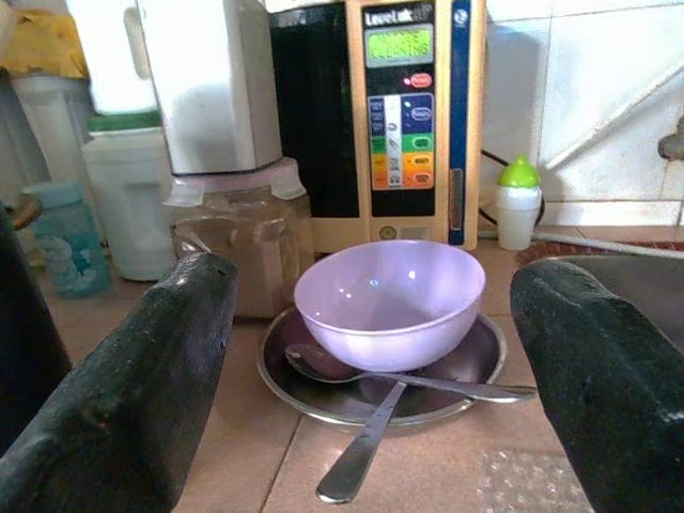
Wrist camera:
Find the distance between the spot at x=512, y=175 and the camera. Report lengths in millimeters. 527 millimeters
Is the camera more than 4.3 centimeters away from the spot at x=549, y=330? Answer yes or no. yes
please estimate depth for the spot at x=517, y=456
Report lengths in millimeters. 259 millimeters
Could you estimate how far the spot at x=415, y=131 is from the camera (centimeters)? 46.4 centimeters
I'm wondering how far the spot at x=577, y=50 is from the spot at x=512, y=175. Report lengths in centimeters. 19.8 centimeters
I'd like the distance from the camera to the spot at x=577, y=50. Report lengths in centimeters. 55.8 centimeters
